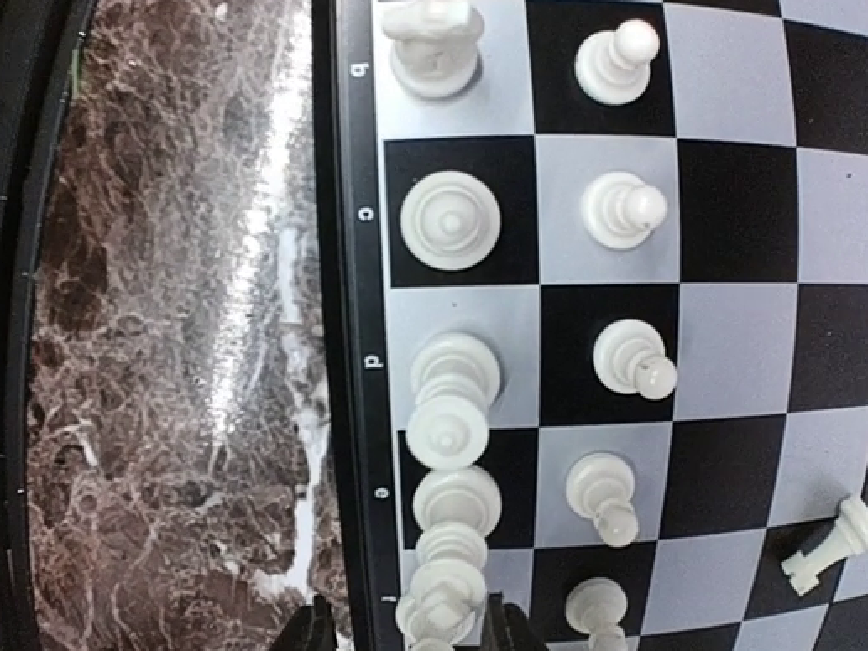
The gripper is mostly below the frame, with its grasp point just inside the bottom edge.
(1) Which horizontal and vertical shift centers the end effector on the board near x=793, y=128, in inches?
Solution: right 3.5, then up 3.4
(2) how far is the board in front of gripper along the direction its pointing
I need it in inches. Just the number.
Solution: 2.1
